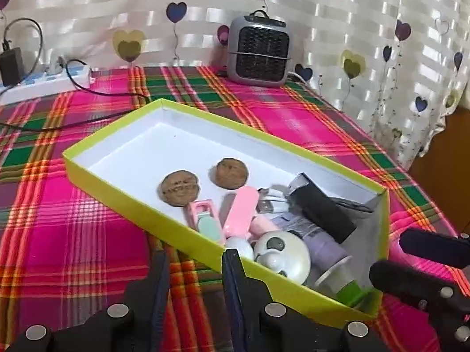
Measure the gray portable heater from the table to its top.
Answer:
0.124 metres
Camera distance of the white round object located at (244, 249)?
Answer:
0.176 metres
